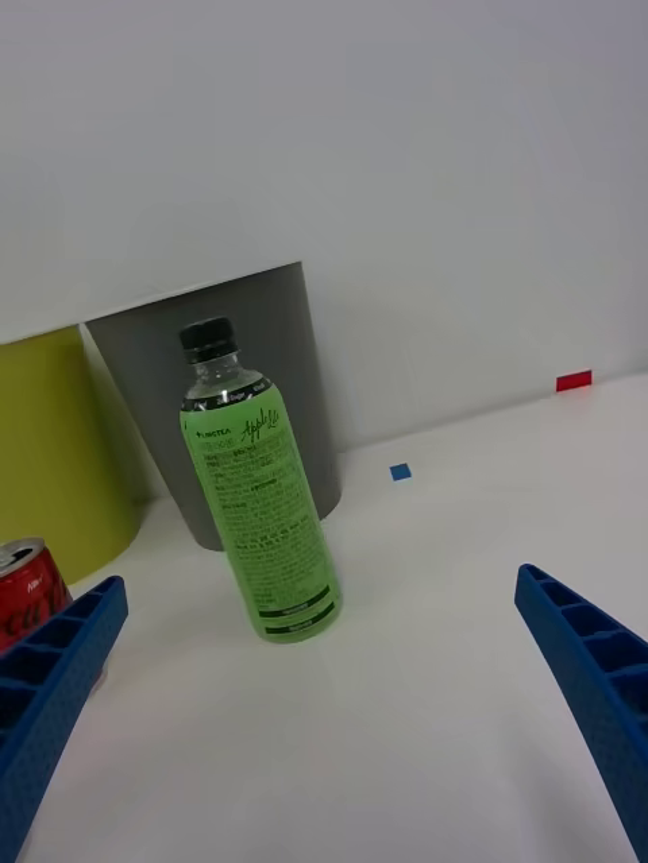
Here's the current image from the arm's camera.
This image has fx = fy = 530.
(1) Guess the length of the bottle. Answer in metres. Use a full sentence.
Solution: The true length of the bottle, not its pixel size, is 0.205 meters.
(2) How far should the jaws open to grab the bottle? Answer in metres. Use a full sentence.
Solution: Edge to edge, the bottle spans 0.059 meters.
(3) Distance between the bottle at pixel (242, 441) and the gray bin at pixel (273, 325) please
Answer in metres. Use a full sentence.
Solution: Between the bottle at pixel (242, 441) and the gray bin at pixel (273, 325), the distance is 0.157 meters.
